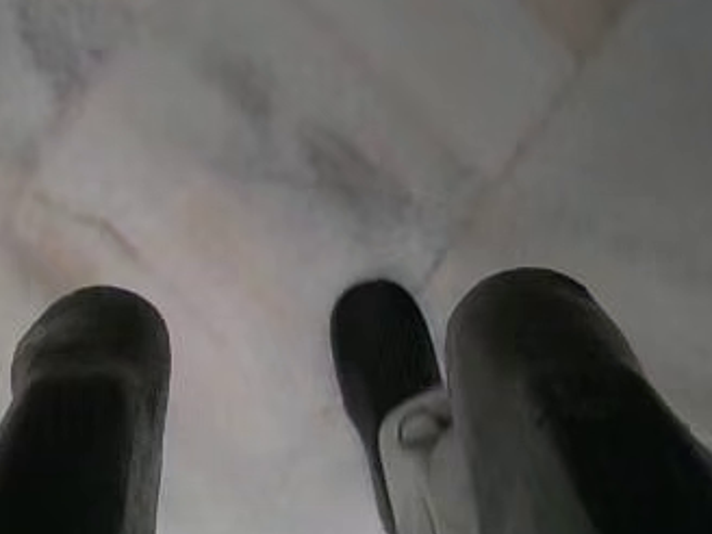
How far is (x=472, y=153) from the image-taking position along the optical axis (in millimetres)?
637

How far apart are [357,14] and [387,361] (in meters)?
0.245

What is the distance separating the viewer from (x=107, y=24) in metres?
0.619

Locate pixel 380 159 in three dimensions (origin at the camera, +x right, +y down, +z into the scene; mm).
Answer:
(16, -75, 631)

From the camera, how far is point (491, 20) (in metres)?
0.641

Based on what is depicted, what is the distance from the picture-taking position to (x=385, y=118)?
633mm

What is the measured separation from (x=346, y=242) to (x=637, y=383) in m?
0.546

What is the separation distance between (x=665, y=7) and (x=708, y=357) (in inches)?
9.66

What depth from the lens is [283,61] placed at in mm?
629

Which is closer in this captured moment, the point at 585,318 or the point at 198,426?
the point at 585,318

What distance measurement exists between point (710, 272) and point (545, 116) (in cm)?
15.7

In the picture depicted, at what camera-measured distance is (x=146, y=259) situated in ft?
2.019

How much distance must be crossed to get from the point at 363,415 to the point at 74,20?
0.344m

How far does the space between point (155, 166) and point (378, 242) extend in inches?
6.56

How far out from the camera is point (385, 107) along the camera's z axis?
633mm

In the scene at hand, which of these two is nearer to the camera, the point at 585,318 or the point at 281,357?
the point at 585,318

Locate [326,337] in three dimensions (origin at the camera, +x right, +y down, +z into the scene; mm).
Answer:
(-22, 50, 626)

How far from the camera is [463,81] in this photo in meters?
0.638

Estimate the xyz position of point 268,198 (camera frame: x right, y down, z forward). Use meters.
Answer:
(-0.063, -0.048, 0.624)

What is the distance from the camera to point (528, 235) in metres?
0.638

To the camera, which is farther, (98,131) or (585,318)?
(98,131)
